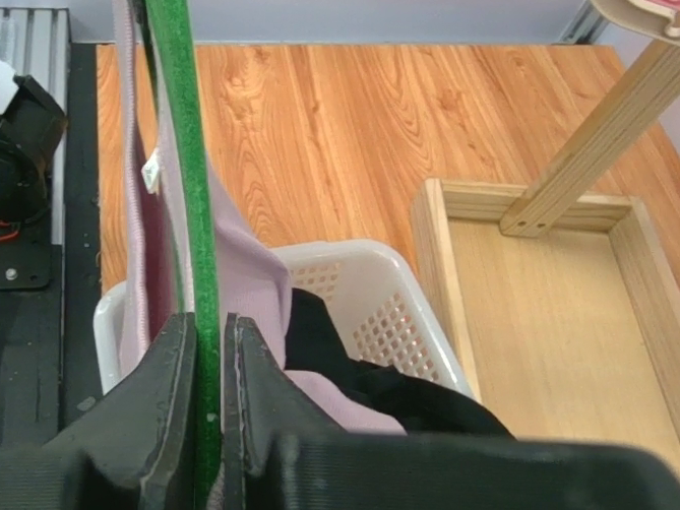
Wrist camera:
closest to cam between pixel (277, 186) and pixel (606, 117)? Answer: pixel (606, 117)
Tell which is farther away: pixel (662, 268) or pixel (561, 111). Answer: pixel (561, 111)
Measure pixel (662, 268) to pixel (606, 117), straight line. Give it in cm. Leave out the unit. Answer: 19.3
Could you check if pixel (633, 438) is closer to the camera than 30 centimetres? Answer: No.
is pixel (607, 224) closer than 200 centimetres to the camera Answer: Yes.
Give an estimate of the distance between pixel (561, 111) and pixel (277, 186). Give it in cm. Leave out the unit. Answer: 39.7
